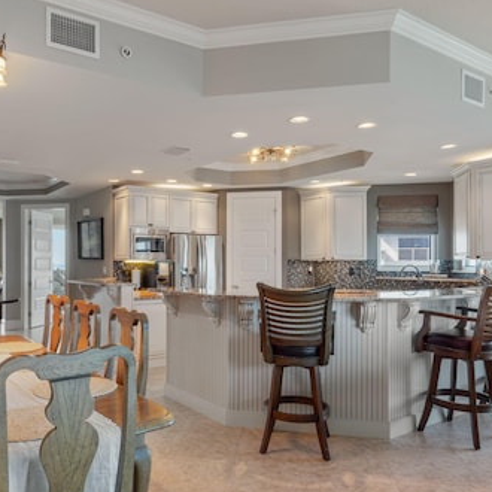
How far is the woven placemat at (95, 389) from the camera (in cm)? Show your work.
Opposite edges: (31, 390), (117, 385)
Physical size ≈ 35.3 cm
Size in the image = √((117 - 31)² + (390 - 385)²) = 86 px
Focal length ≈ 470 px
Depth = focal length × physical size / size in the image = 470 × 35.3 / 86 = 192.9 cm
